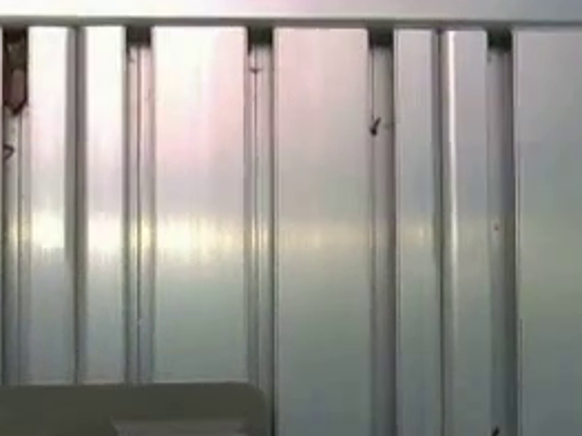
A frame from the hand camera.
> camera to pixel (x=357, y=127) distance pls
29.9 cm
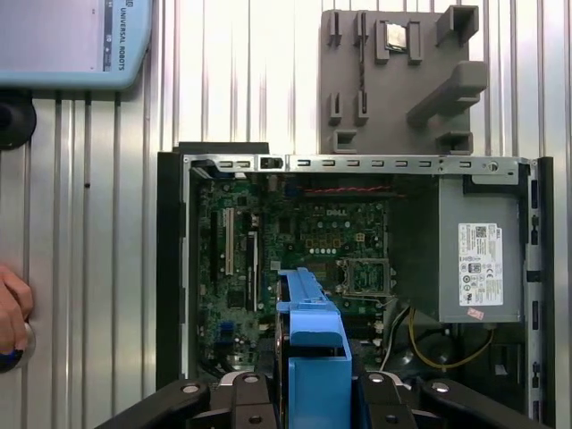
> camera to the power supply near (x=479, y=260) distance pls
33.3 cm
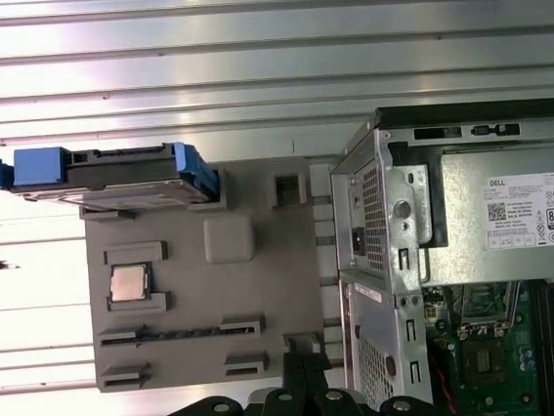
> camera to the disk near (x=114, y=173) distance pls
22.4 cm
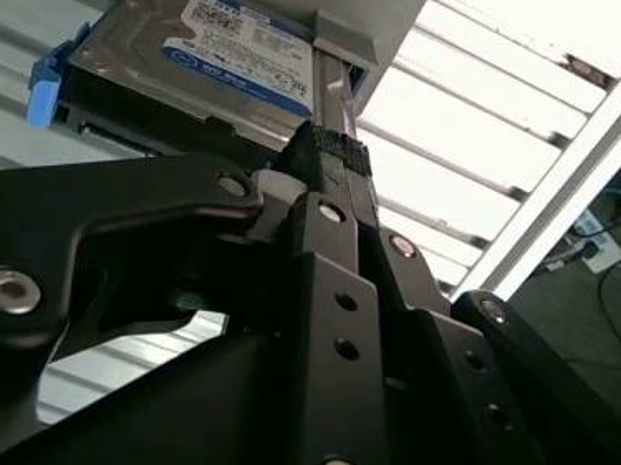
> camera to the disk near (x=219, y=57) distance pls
24.4 cm
